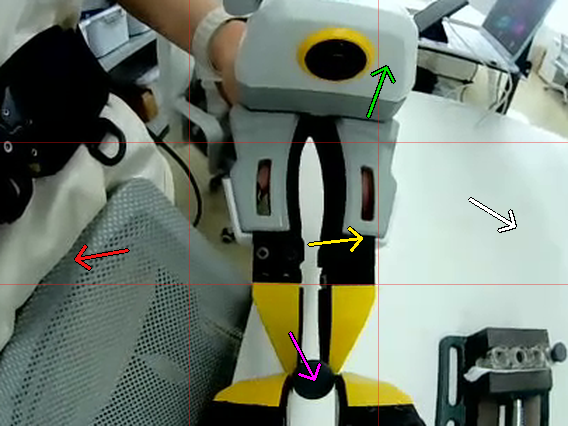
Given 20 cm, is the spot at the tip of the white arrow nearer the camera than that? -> no
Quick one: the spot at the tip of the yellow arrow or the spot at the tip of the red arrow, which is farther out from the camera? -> the spot at the tip of the red arrow
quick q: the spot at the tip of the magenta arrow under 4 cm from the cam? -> no
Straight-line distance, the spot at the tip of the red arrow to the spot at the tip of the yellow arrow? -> ~17.6 cm
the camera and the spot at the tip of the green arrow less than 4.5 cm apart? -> no
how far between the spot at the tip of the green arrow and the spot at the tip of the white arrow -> ~35.8 cm
